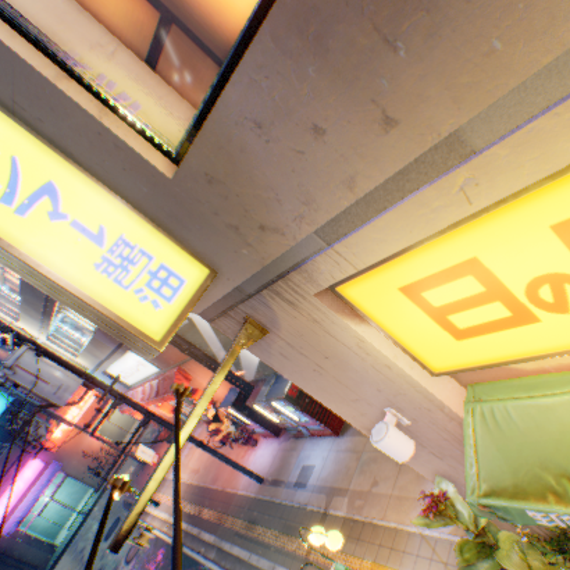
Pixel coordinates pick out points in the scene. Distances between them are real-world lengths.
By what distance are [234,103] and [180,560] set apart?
2294 mm

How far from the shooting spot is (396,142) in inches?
88.3

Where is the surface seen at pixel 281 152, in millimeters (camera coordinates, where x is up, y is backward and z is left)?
(761, -2667, 3)

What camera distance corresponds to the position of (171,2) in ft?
9.95

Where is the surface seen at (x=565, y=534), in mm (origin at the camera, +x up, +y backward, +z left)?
(-3179, -5108, -3574)

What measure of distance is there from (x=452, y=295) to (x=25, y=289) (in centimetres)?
1806

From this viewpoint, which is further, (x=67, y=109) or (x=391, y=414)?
(x=391, y=414)

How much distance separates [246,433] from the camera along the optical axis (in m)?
16.6

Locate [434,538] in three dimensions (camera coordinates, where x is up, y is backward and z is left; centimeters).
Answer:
(-453, -737, -268)

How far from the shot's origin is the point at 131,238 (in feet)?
12.6

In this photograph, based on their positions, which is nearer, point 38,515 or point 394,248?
point 394,248

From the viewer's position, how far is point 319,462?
1199 centimetres

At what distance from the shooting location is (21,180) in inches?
141

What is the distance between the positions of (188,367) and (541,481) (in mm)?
14194

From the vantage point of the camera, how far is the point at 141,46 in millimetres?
3423

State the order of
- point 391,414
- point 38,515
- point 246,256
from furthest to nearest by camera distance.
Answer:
point 38,515 → point 391,414 → point 246,256

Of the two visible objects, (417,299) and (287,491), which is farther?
(287,491)

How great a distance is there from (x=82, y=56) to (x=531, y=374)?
4.19 m

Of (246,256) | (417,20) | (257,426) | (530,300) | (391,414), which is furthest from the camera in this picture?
(257,426)

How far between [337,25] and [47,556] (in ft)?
128

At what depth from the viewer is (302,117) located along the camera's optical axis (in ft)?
7.92

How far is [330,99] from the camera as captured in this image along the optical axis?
225 cm

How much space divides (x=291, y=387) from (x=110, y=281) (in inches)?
341
